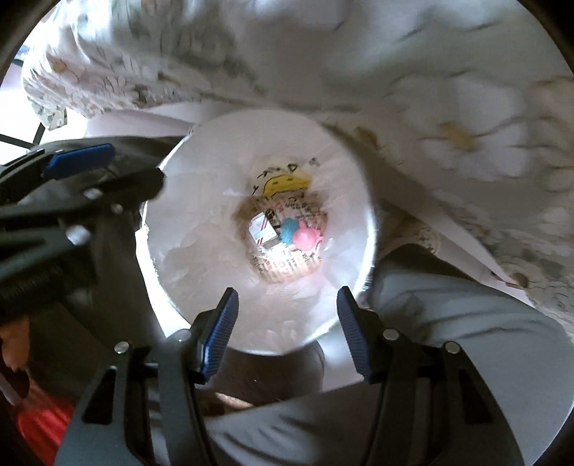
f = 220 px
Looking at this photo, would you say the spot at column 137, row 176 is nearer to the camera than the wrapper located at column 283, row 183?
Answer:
yes
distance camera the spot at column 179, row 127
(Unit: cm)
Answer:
50.6 centimeters
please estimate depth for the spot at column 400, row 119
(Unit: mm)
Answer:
75 millimeters
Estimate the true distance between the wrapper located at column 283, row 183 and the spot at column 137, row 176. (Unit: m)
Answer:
0.288 meters
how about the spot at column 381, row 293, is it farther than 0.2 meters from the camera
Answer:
yes
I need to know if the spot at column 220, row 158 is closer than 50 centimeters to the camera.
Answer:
yes
